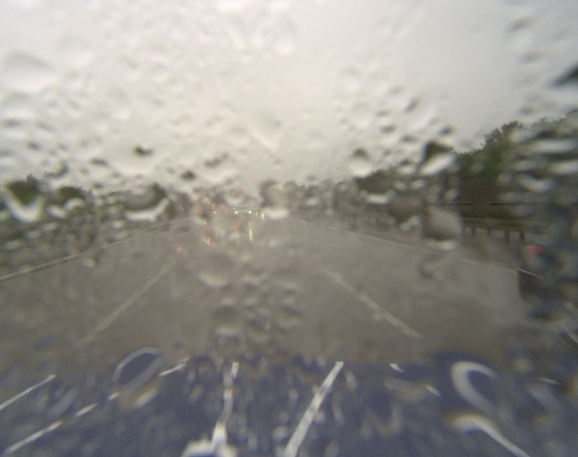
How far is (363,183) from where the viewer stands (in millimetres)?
81221

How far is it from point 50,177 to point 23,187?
2.87 m

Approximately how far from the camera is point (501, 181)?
3722 cm

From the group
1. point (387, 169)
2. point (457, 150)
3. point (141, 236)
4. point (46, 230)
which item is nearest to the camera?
point (46, 230)

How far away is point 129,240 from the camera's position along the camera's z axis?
1483cm

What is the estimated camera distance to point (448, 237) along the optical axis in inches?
215

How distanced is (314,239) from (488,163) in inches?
1321

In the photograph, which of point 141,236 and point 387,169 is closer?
point 141,236

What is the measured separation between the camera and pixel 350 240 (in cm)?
1258

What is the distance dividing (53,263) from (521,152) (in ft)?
141

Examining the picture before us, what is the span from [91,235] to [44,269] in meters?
11.0

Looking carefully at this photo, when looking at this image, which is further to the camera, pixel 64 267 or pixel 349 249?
pixel 349 249

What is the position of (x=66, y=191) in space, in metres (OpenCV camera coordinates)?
(-22.11, -3.59, 26.81)

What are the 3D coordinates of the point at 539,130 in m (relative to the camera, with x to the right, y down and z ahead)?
(24.30, -9.99, 35.11)

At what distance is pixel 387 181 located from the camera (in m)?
65.2

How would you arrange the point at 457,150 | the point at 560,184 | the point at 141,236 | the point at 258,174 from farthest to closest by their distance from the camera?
the point at 457,150
the point at 560,184
the point at 141,236
the point at 258,174

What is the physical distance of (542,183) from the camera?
108 feet

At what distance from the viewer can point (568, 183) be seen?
3059 cm

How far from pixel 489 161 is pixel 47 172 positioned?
4911 centimetres

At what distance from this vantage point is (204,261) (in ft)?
28.9

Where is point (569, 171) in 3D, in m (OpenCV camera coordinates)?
(23.98, -5.23, 31.62)

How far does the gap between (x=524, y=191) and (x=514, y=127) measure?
27.9ft

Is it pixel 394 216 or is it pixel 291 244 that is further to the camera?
pixel 394 216
